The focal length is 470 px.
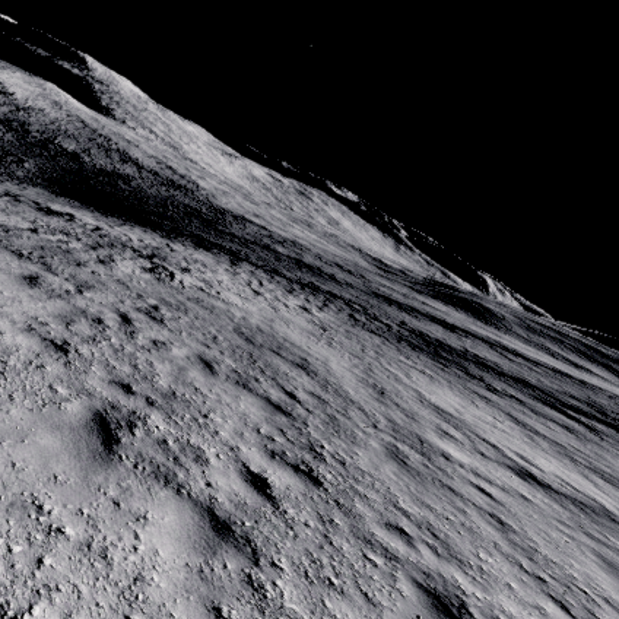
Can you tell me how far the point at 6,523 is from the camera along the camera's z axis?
3480mm

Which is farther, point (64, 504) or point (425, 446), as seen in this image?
point (425, 446)

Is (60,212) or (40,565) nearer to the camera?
(40,565)

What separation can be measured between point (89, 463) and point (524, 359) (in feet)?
142

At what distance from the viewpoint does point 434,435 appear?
12.4m

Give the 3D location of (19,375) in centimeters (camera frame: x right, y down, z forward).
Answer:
(-353, 80, 552)

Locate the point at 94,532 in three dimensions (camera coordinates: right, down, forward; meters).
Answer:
(-1.74, 1.76, 3.85)

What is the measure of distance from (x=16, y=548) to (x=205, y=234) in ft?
164

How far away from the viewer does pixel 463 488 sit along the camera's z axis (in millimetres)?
9476

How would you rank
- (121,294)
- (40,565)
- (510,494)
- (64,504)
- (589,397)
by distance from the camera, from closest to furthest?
(40,565) → (64,504) → (510,494) → (121,294) → (589,397)

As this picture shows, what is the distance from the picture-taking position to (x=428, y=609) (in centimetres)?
517

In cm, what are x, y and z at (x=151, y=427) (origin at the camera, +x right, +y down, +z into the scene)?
(-200, 144, 590)

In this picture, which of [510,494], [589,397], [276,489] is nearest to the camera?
[276,489]

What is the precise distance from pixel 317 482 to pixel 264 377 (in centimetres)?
398

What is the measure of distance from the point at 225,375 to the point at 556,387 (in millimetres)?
30989

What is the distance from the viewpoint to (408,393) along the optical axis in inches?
646

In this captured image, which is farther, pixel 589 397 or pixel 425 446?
pixel 589 397

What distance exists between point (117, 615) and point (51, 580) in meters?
0.50

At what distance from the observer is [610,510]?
13.6m

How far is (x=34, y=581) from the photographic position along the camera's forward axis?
3.18 meters

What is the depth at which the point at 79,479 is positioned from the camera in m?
4.33

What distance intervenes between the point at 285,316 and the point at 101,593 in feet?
58.9

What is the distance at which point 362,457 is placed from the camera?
8.46 meters
